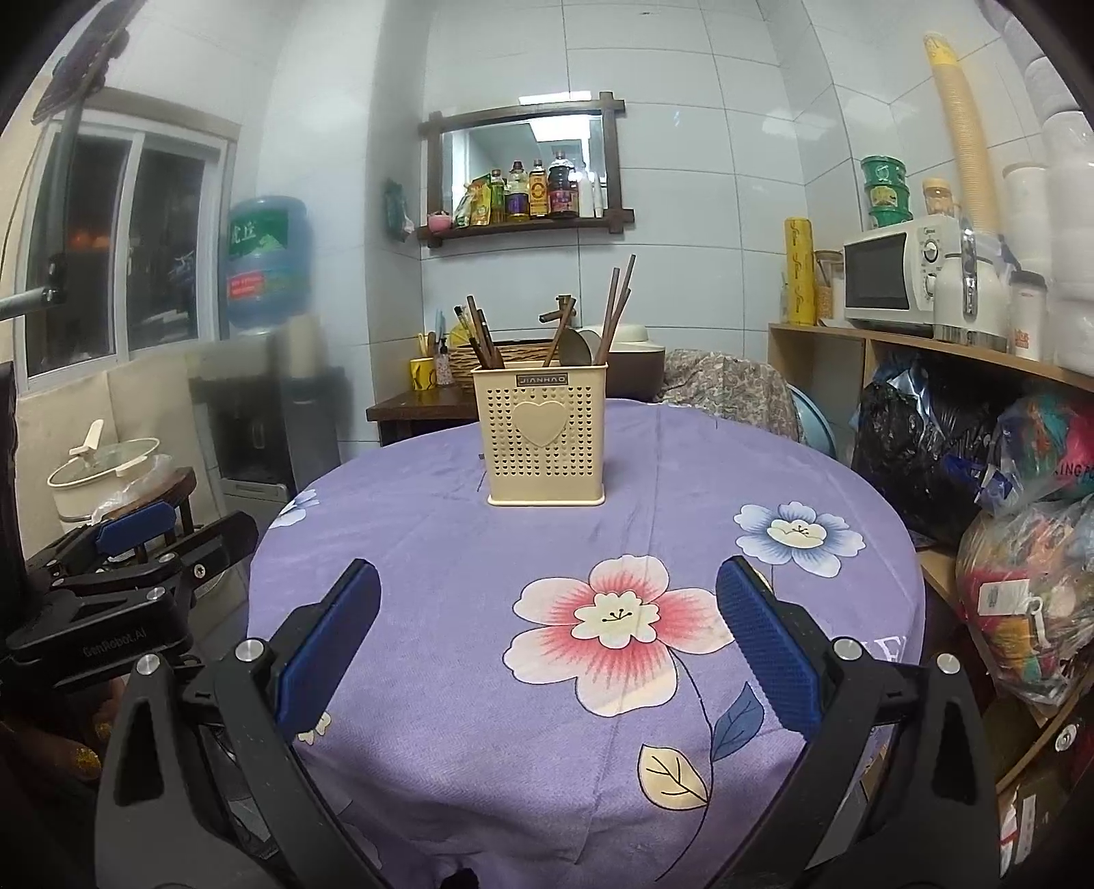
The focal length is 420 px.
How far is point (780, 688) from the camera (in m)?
0.07
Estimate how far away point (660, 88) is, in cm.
113.7
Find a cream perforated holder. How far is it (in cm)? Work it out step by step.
Position in the image: (541, 418)
Edge pixels: (539, 362), (539, 505)
Size in the image = 505 - 362 = 143 px
Real size ≈ 15.9 cm
Distance from the camera = focal length · real size / size in the image = 420 · 15.9 / 143 = 46.7 cm
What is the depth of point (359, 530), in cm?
41.8
